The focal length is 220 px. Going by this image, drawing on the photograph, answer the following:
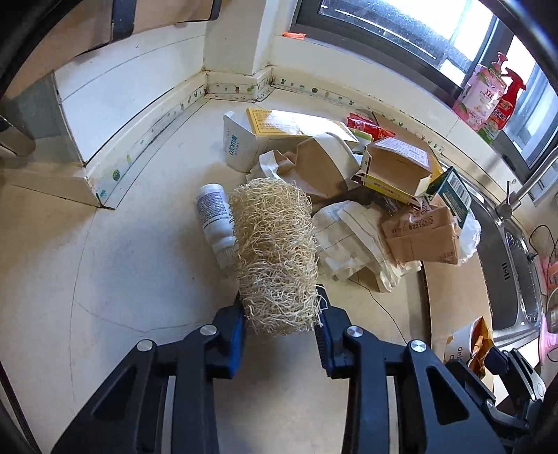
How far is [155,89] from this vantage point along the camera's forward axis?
0.18 meters

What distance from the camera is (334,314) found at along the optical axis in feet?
0.30

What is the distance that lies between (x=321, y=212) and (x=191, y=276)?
106 mm

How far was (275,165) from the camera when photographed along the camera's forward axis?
6.09 inches

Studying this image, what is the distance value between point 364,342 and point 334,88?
44.2 centimetres

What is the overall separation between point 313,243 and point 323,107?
0.34 metres

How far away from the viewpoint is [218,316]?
0.09 meters

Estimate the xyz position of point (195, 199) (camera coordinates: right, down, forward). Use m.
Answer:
(-0.073, -0.033, 0.178)

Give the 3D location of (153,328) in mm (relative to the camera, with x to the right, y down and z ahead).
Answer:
(-84, 62, 119)

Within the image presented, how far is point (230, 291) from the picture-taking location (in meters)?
0.14

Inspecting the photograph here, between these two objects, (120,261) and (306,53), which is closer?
(120,261)

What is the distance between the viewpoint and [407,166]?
129mm

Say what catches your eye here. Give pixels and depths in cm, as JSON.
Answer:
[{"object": "white bottle", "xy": [215, 218], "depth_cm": 14.4}, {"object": "pale countertop", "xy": [122, 279], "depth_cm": 12.9}, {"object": "straw-coloured loofah", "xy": [276, 255], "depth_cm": 9.6}]

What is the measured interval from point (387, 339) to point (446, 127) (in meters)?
0.50

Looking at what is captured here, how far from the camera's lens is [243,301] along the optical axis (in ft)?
0.31

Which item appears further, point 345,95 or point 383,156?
point 345,95

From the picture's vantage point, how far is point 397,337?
147 mm

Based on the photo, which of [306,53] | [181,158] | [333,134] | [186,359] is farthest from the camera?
[306,53]
